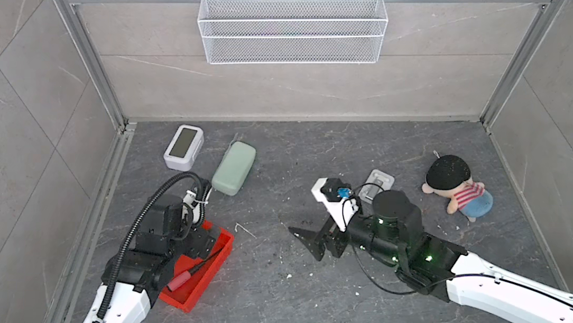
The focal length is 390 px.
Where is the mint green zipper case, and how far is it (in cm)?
(229, 178), 104.7 cm
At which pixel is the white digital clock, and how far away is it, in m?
(186, 144), 1.116 m
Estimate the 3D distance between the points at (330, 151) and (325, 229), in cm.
52.5
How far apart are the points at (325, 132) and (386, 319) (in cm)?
56.9
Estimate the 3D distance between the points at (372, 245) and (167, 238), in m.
0.330
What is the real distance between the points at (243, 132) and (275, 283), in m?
0.492
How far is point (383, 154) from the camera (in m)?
1.149
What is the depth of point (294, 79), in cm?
115.6
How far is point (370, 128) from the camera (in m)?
1.217
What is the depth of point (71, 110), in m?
1.018
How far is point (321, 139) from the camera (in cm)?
118.8
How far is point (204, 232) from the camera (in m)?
0.723
